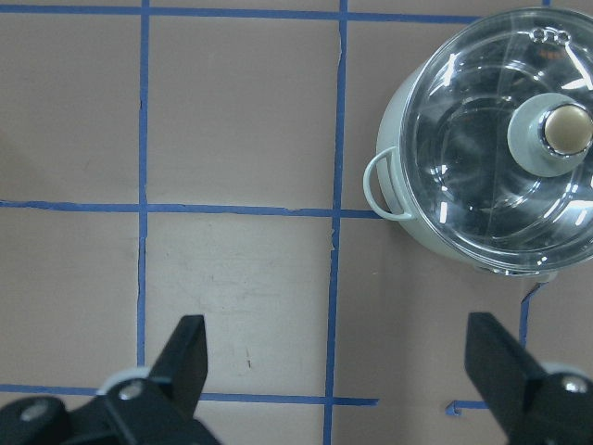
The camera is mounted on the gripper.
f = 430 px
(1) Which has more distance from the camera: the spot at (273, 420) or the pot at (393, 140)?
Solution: That would be the spot at (273, 420).
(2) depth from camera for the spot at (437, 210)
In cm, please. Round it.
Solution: Looks like 41 centimetres.
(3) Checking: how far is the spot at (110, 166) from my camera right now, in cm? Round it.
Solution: Its depth is about 53 centimetres.
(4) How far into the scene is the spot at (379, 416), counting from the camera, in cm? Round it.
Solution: It's about 55 centimetres away.
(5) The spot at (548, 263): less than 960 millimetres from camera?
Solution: yes
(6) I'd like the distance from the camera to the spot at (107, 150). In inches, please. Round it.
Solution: It's 21 inches away.
